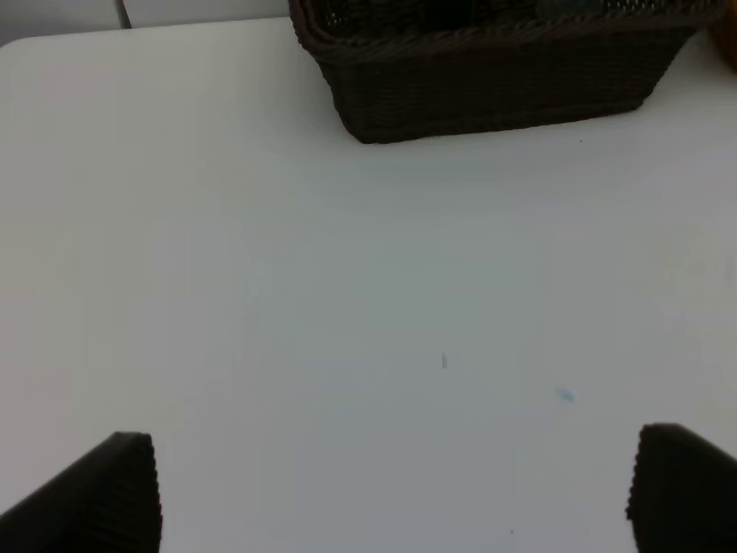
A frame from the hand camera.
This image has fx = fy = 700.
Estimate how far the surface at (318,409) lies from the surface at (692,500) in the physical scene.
33.0 cm.
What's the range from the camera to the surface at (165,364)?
43.1 cm.
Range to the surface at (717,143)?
53.2 cm.
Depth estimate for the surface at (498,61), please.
47.8 cm.
